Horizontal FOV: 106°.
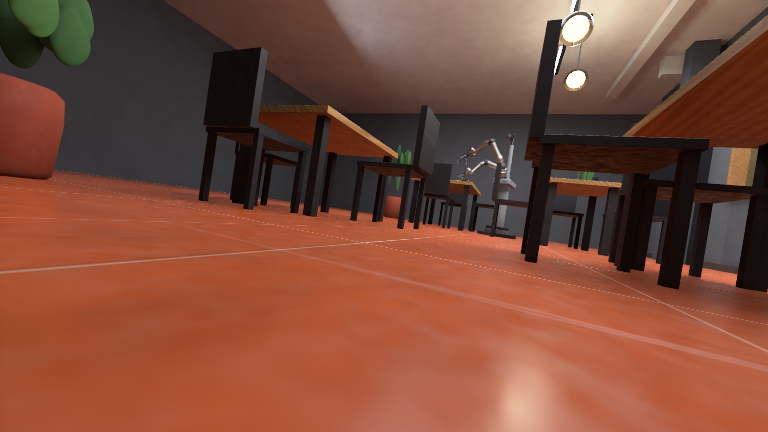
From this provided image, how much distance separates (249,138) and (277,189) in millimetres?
7414

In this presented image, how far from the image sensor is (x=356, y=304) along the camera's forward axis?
312 mm

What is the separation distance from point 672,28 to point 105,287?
20.617ft

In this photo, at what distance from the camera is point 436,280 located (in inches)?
19.66

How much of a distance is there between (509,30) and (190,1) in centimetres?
576.1

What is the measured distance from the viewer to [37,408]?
0.397ft

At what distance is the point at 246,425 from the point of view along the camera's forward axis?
0.422 feet

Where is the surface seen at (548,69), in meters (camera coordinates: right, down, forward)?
(0.623, -0.555, 1.105)

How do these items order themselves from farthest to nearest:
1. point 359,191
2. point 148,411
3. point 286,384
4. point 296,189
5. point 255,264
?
point 359,191, point 296,189, point 255,264, point 286,384, point 148,411

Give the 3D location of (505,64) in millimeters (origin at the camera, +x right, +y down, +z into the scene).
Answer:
(2454, -3059, 5893)

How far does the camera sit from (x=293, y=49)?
6.56m

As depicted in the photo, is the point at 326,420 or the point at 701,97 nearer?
the point at 326,420

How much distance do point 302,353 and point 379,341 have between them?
63 millimetres

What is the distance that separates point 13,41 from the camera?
159.9 centimetres

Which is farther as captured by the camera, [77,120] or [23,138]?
[77,120]

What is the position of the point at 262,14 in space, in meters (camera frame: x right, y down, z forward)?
(-2.271, -3.767, 5.455)

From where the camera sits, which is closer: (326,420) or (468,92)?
(326,420)

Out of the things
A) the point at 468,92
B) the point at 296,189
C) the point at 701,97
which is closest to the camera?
the point at 701,97

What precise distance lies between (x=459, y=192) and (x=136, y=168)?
6.14 meters

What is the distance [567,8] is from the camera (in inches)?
166.51

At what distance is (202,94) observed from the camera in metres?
6.44

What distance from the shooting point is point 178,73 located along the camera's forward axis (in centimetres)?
594.5

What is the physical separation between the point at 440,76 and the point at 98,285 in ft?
24.54
